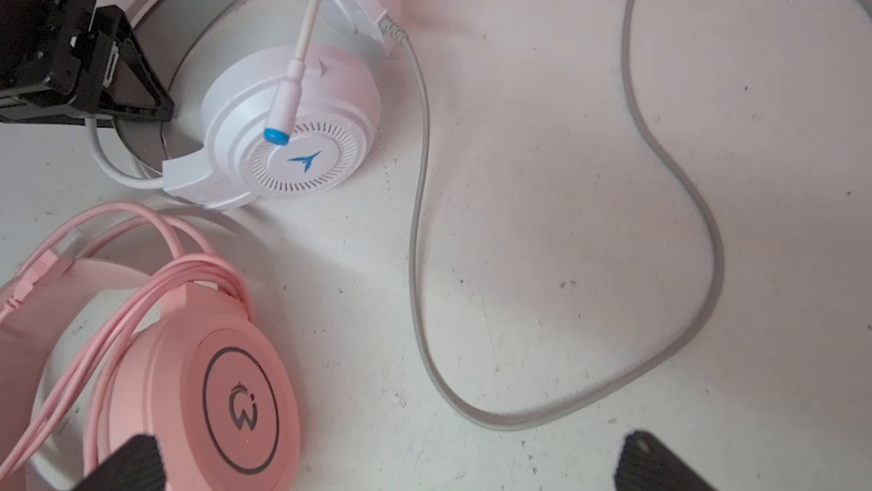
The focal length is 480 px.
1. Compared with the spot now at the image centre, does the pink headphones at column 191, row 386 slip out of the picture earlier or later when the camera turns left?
later
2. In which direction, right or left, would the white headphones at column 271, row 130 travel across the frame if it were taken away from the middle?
left
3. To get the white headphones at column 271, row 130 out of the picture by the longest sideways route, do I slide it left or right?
right
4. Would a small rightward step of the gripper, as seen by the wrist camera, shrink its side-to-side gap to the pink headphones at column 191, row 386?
no
